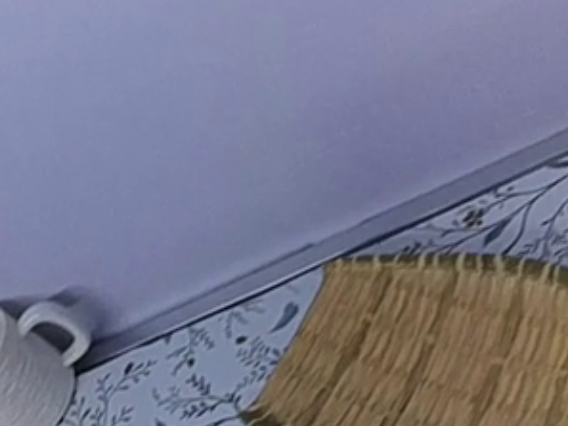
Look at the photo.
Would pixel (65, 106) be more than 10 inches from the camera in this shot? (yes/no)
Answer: Yes.
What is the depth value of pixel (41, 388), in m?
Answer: Around 0.482 metres.
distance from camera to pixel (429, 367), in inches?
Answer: Around 14.9 inches.
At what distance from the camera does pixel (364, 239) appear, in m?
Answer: Around 0.495 metres.
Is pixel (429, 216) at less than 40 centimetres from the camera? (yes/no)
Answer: No.
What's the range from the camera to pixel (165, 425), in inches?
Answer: Around 17.7 inches.
